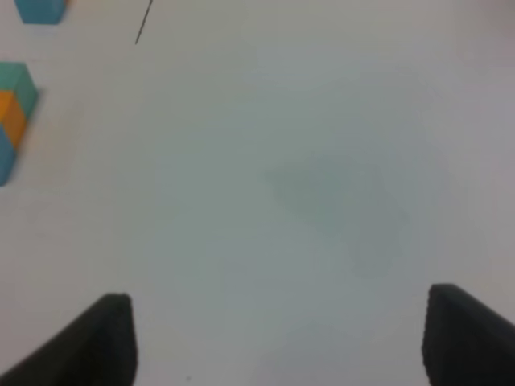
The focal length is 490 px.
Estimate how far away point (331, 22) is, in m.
0.622
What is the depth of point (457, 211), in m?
0.448
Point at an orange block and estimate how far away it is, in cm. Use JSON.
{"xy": [13, 121], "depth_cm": 46.0}
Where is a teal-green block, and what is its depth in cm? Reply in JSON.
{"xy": [14, 75], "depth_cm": 46.9}
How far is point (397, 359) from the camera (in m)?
0.363
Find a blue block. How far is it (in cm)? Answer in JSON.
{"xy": [8, 153], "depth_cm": 45.1}
